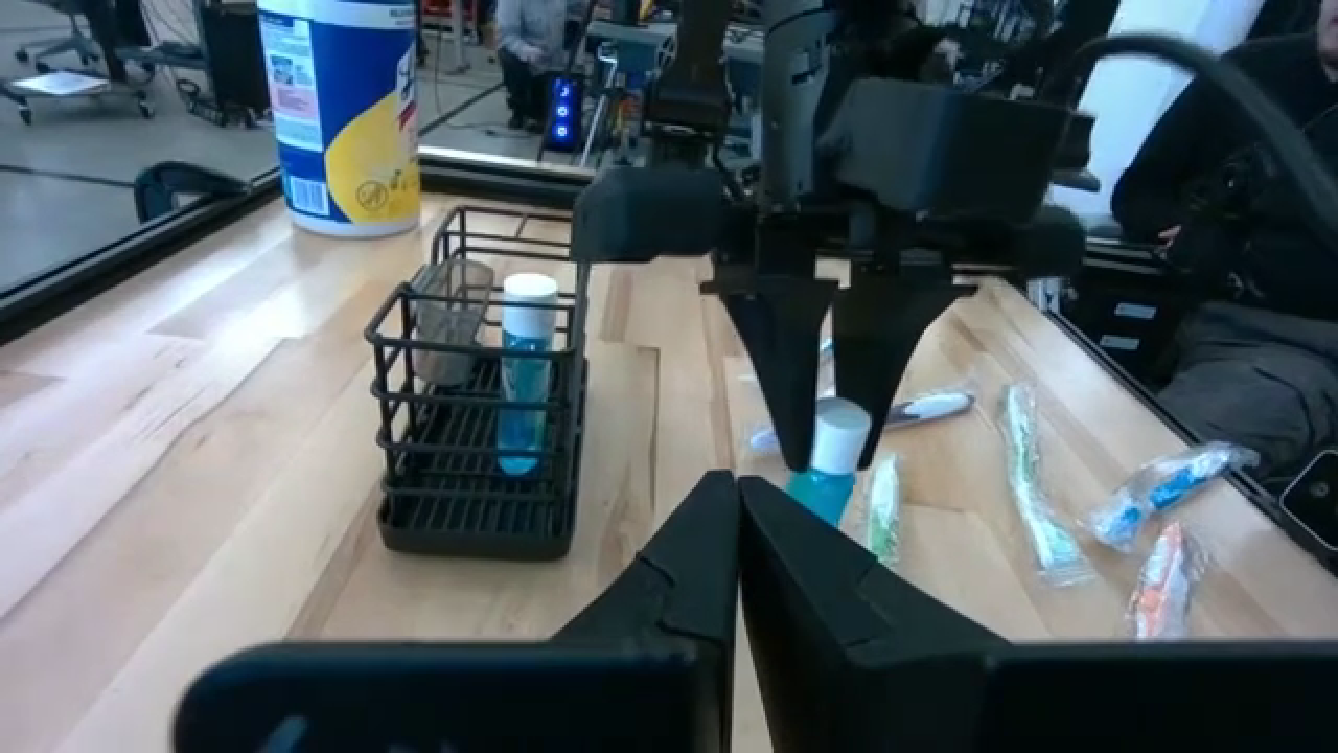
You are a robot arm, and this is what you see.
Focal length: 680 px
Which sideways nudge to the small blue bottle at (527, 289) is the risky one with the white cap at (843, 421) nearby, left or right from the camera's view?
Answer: Right.
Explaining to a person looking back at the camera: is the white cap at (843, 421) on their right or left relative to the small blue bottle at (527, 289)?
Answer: Left.
